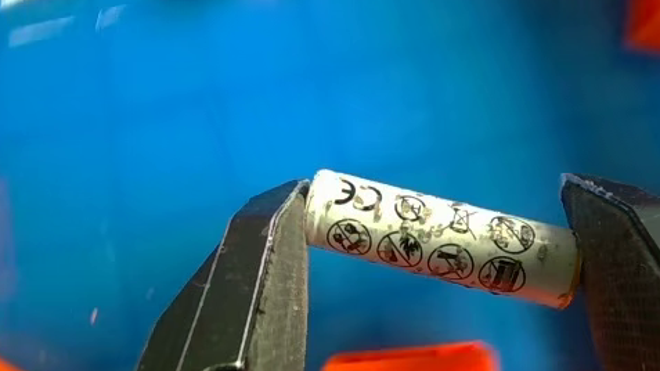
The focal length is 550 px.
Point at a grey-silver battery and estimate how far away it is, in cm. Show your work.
Position in the image: (455, 241)
Edge pixels: (307, 205), (578, 273)
Span in pixels = sqrt((578 - 307)**2 + (273 - 205)**2) = 279 px
Actual span ~ 4.9 cm
Depth = focal length * actual span / span in pixels = 550 * 4.9 / 279 = 9.7 cm
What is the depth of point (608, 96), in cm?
12.5
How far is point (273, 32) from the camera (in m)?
0.127
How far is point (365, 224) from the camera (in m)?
0.096
